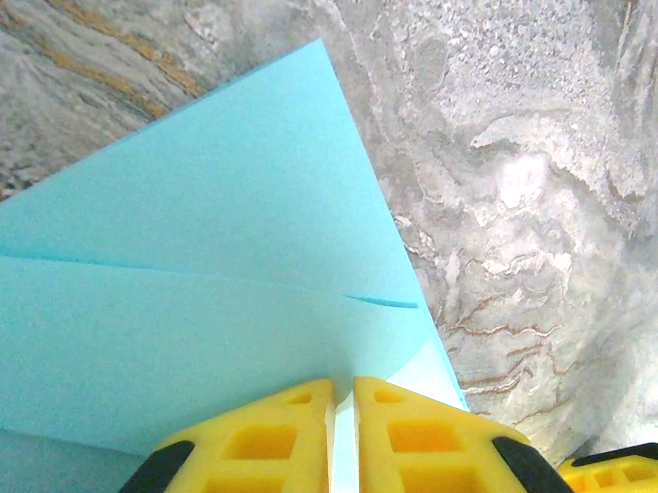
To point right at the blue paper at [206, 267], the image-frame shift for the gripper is up.
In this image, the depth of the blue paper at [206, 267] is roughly 7.2 cm.
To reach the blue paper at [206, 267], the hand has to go left.
